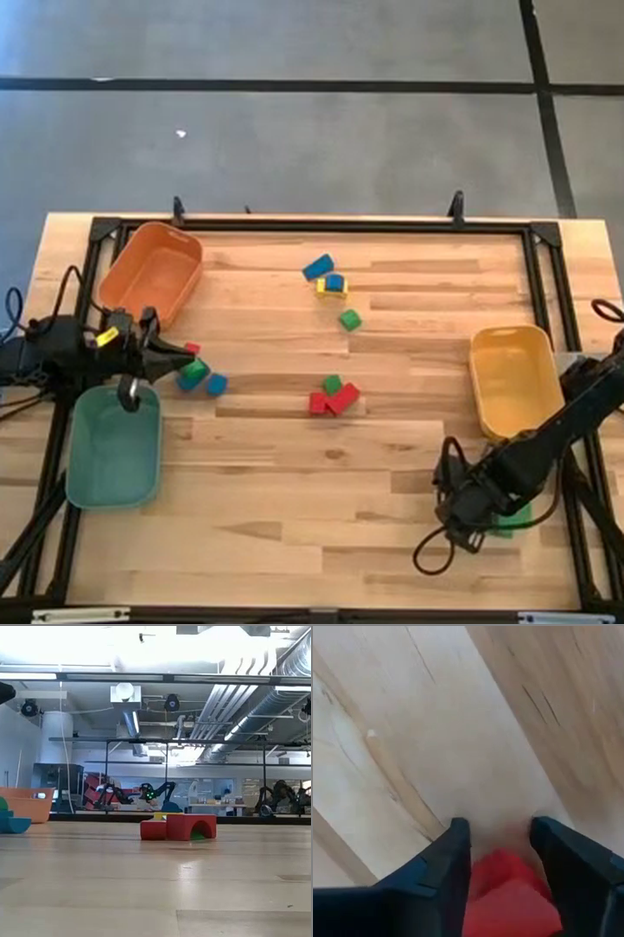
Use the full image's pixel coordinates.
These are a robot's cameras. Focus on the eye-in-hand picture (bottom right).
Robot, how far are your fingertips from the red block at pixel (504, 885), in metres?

0.024 metres

